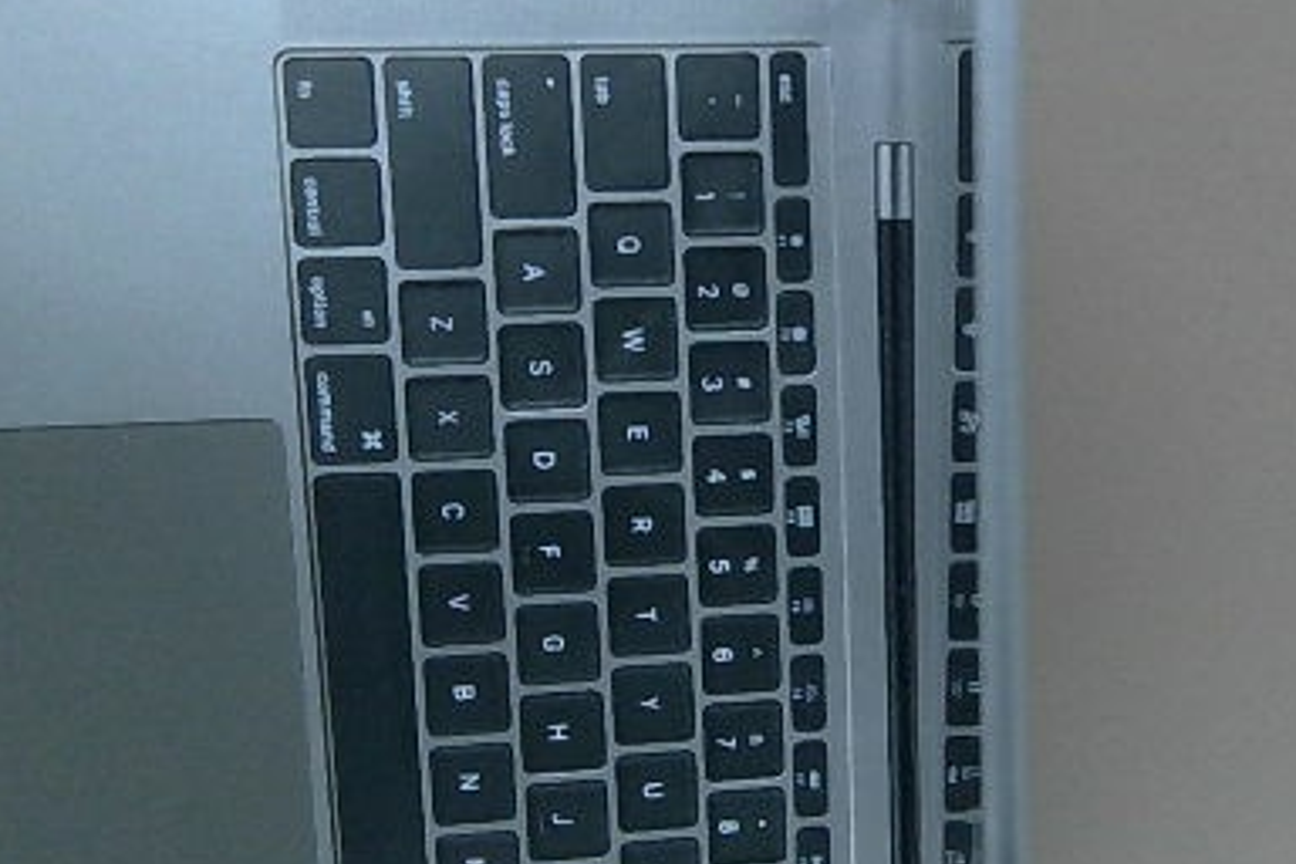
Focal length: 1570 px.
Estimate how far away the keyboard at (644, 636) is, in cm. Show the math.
True size ≈ 10.0 cm
Opposite edges: (323, 647), (829, 630)
Size in pixels = sqrt((829 - 323)^2 + (647 - 630)^2) = 506 px
Depth = focal length * true size / size in pixels = 1570 * 10.0 / 506 = 31.0 cm
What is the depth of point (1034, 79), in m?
0.37
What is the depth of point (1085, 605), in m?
0.39
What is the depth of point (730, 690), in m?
0.32
